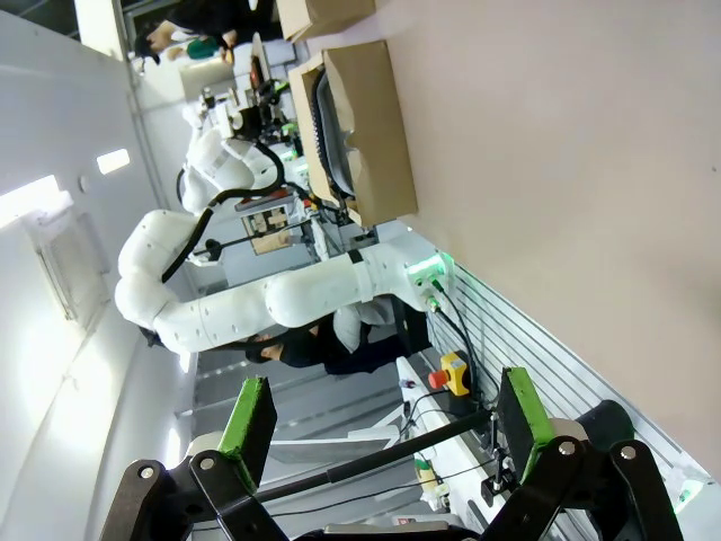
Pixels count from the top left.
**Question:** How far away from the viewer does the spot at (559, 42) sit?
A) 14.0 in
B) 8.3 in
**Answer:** B) 8.3 in

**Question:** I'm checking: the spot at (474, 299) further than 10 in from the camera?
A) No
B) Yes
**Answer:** B) Yes

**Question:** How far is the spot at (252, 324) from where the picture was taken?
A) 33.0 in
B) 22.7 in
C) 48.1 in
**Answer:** A) 33.0 in

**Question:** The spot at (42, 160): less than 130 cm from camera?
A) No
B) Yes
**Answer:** A) No

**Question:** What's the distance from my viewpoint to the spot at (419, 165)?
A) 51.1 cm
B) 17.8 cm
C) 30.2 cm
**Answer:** A) 51.1 cm

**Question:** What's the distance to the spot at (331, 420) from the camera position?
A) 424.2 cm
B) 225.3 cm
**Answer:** A) 424.2 cm

